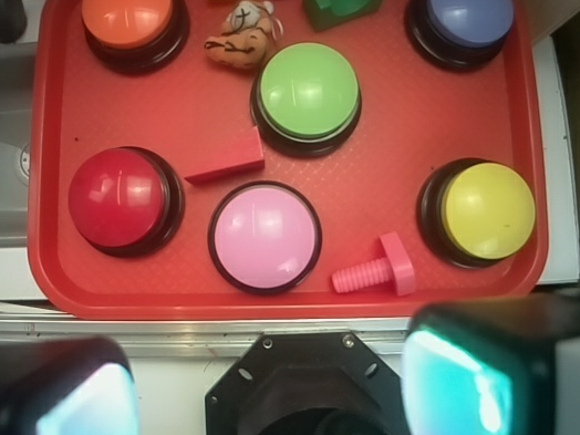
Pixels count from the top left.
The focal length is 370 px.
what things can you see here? colorful buttons, toy tiger, toy bolt, blocks, tray
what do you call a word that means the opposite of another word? it's called an antonym.
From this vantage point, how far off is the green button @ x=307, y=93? 262 millimeters
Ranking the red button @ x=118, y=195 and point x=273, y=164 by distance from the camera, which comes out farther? point x=273, y=164
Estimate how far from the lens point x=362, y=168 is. 297 millimeters
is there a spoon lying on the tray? no, there's no spoon on the tray.
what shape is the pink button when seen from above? round
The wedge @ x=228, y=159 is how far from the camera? 261 millimeters
